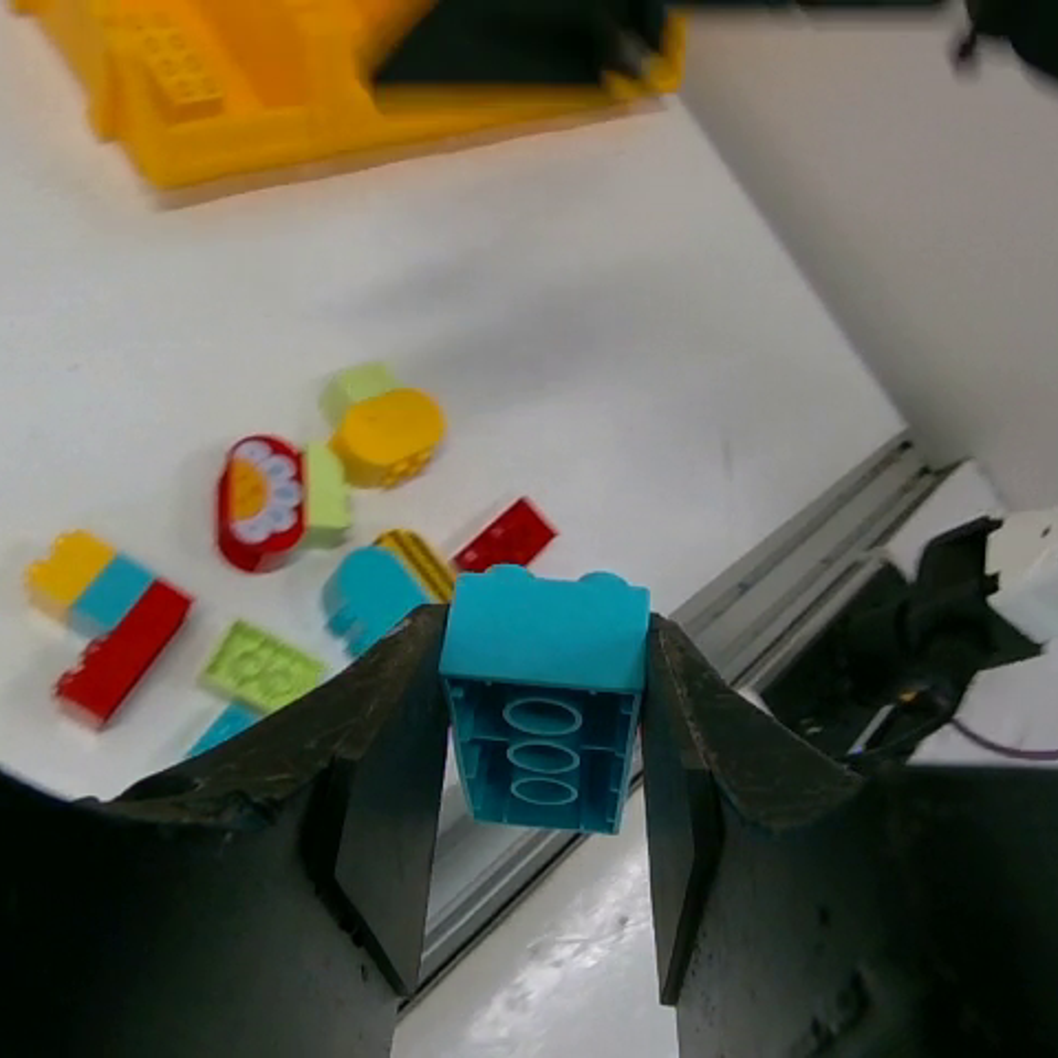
Q: From the camera's view, compared with the blue brick at 122,583, is the yellow rounded brick at 386,439 right or left? Answer in JSON.
A: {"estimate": "right"}
Q: Is the width of the yellow rounded brick at 386,439 too great for fingers that open to 4.5 centimeters? Answer in JSON.
A: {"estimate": true}
